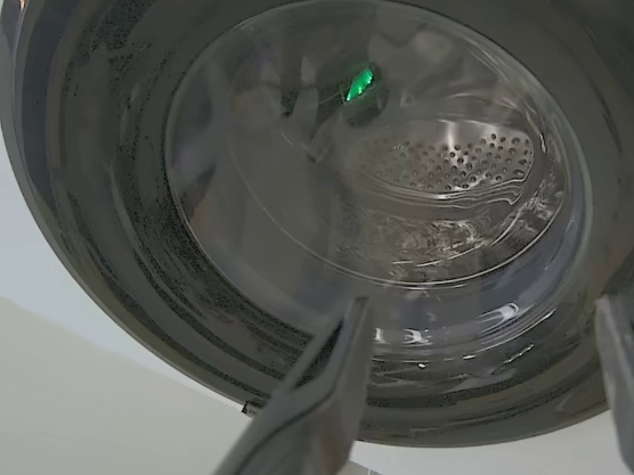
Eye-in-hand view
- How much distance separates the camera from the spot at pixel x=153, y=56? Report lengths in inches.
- About 15.3 inches.
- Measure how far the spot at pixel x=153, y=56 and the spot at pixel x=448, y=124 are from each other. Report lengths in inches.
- About 7.6 inches.
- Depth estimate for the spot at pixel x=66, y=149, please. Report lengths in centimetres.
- About 44.2 centimetres.
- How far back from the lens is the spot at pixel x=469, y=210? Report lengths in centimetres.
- About 45.3 centimetres.
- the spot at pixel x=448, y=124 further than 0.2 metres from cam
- Yes.
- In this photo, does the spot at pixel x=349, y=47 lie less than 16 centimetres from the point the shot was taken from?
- No.
